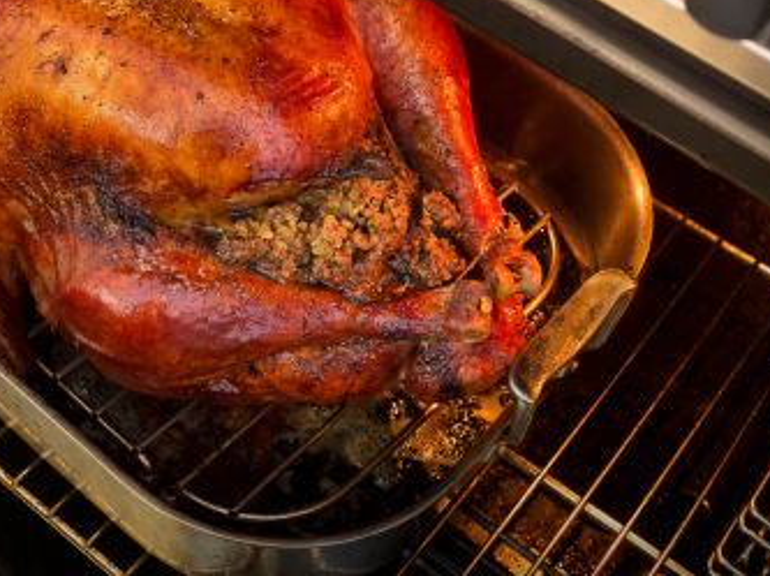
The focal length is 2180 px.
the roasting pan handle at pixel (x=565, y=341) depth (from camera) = 99.6 cm
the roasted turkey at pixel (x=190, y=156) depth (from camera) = 103.8 cm
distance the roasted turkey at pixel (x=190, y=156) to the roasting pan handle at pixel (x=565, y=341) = 19.7 cm
